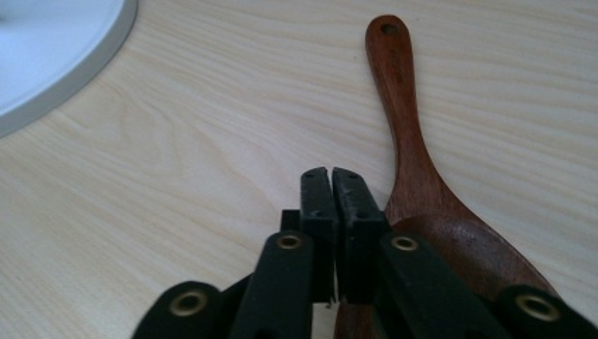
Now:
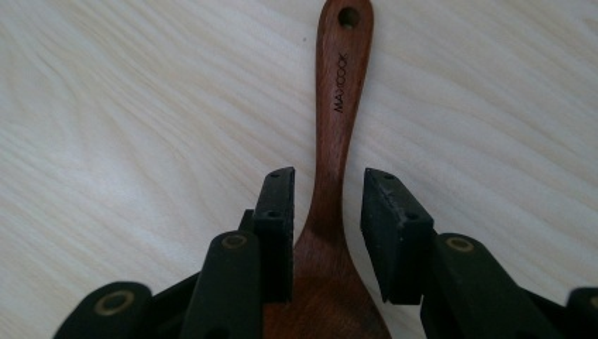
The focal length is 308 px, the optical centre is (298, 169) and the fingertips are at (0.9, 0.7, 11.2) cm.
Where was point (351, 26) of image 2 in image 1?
[392, 31]
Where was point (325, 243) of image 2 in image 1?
[423, 182]
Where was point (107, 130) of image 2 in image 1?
[198, 142]
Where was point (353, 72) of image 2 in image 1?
[404, 62]
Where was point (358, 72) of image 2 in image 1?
[408, 61]
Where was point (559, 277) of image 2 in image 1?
out of view
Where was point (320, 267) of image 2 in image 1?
[425, 204]
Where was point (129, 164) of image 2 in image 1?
[217, 164]
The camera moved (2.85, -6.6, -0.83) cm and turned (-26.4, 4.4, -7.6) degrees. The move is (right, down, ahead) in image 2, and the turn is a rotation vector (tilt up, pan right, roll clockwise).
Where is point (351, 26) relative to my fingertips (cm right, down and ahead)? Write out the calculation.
In image 1: (392, 31)
Lens distortion: small
Without the rotation = (392, 31) rotated by (26.4, -4.4, 7.6) degrees = (434, -174)
Disparity in y = -174 − 26 = -200 px
Pixels from centre = -174 − 169 = -343 px
Depth = (focal length × move down − pixels from centre × move ahead) ÷ disparity = (308 × (-6.6) − (-343) × (-0.83)) ÷ (-200) = (-2032.8 − 284.69) ÷ (-200) = -2317.49 ÷ (-200) = 11.6 cm
Right of the camera = (x − centre x) × depth ÷ focal length = (351 − 298) × 11.6 ÷ 308 = 2.0 cm
Down from the camera = (y − centre y) × depth ÷ focal length = (26 − 169) × 11.6 ÷ 308 = -5.4 cm
Offset = (right, down, depth) − fingertips = (2.0, -5.4, 11.6) − (0.9, 0.7, 11.2) = (1.1, -6.1, 0.4) cm
Between the fingers? no
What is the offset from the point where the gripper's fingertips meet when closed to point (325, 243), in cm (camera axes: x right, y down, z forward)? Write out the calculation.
In image 1: (423, 182)
Lens distortion: small
Without the rotation = (423, 182) rotated by (26.4, -4.4, 7.6) degrees = (411, 51)
Disparity in y = 51 − 243 = -192 px
Pixels from centre = 51 − 169 = -118 px
Depth = (focal length × move down − pixels from centre × move ahead) ÷ disparity = (308 × (-6.6) − (-118) × (-0.83)) ÷ (-192) = (-2032.8 − 97.94) ÷ (-192) = -2130.74 ÷ (-192) = 11.1 cm
Right of the camera = (x − centre x) × depth ÷ focal length = (325 − 298) × 11.1 ÷ 308 = 1.0 cm
Down from the camera = (y − centre y) × depth ÷ focal length = (243 − 169) × 11.1 ÷ 308 = 2.7 cm
Offset = (right, down, depth) − fingertips = (1.0, 2.7, 11.1) − (0.9, 0.7, 11.2) = (0.1, 2.0, -0.1) cm
Between the fingers? no
